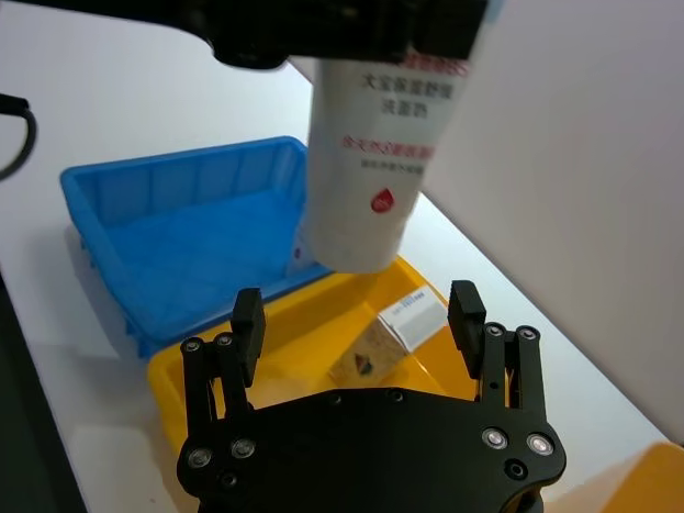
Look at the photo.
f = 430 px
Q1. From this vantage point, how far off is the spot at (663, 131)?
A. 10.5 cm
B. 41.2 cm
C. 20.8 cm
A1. B.

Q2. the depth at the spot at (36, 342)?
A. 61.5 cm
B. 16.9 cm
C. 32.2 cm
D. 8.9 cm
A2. C.

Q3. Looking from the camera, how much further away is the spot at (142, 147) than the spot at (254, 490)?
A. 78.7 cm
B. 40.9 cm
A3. B.

